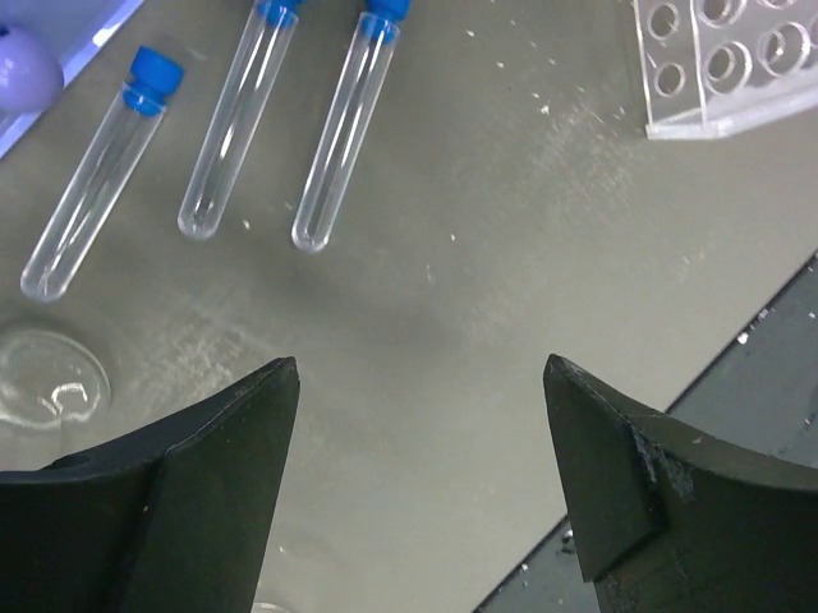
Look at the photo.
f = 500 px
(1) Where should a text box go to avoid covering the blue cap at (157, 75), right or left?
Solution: right
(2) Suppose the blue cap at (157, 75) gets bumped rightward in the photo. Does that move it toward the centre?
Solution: yes
